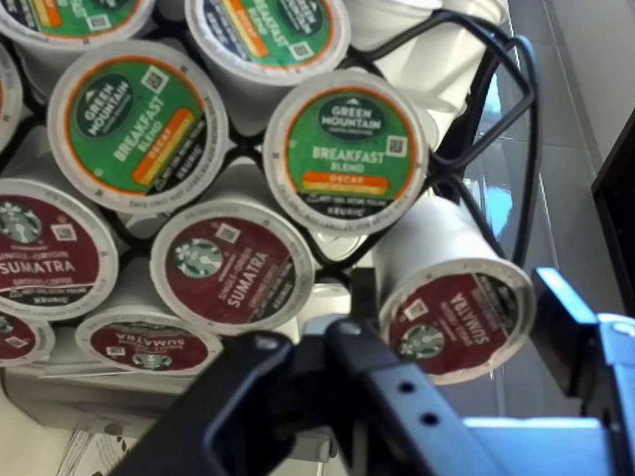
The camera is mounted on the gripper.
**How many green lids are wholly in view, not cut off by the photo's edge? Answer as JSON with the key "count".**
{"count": 2}

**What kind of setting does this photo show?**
It shows a coffee station with single-serve coffee pods on display.

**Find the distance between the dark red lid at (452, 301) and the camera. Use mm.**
151 mm

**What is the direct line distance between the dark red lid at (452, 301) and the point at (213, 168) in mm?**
78 mm

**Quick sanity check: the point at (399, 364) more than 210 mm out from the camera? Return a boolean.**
False

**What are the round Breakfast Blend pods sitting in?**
They are sitting in a black wire rack.

